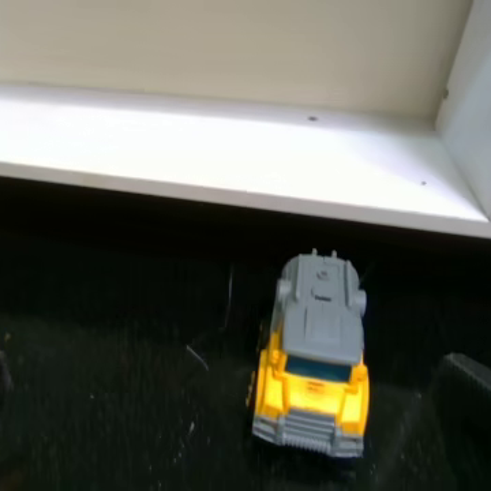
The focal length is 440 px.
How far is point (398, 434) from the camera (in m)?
0.247
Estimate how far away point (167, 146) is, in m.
0.354
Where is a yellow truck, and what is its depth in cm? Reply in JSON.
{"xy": [310, 382], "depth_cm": 22.0}
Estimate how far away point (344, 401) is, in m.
0.217
